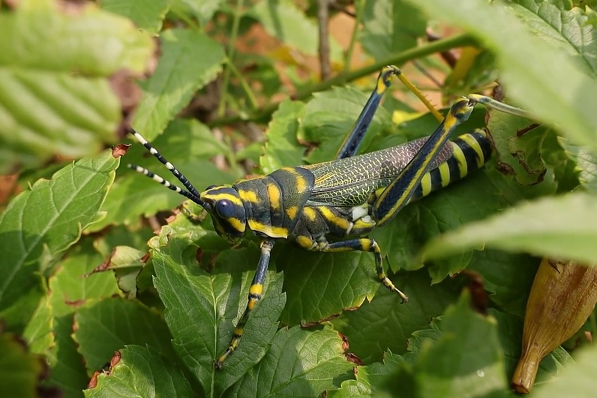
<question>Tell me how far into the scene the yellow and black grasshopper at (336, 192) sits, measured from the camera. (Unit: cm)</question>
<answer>The yellow and black grasshopper at (336, 192) sits about 10.5 cm away.</answer>
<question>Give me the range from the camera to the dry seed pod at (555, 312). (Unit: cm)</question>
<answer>The camera is 8.5 cm from the dry seed pod at (555, 312).</answer>
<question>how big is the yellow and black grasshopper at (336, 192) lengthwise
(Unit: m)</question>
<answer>I'd guess 0.053 m.</answer>
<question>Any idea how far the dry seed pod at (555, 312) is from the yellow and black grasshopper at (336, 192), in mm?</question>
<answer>About 38 mm, straight-line.</answer>
